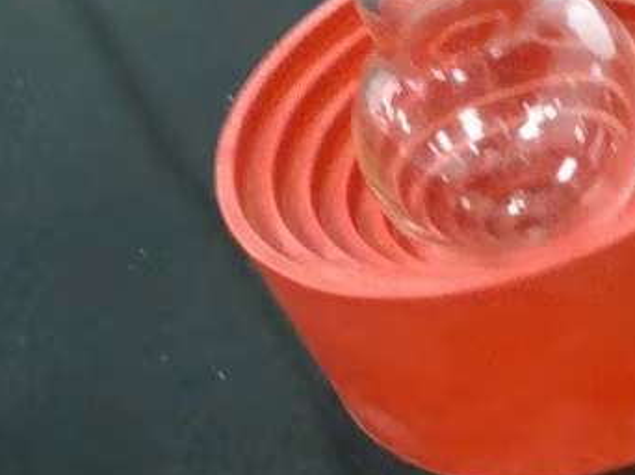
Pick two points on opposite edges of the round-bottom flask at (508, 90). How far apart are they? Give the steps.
Physical size ≈ 4.8 cm
Edges: (366, 180), (617, 22)
Size in the image = √((617 - 366)² + (180 - 22)²) = 297 px
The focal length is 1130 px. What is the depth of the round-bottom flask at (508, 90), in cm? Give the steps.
Depth = focal length · physical size / size in the image = 1130 · 4.8 / 297 = 18.3 cm
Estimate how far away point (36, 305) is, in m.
0.267
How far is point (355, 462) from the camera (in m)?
0.205
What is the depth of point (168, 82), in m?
0.313
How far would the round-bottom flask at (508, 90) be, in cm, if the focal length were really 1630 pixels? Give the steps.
Depth = focal length · physical size / size in the image = 1630 · 4.8 / 297 = 26.3 cm
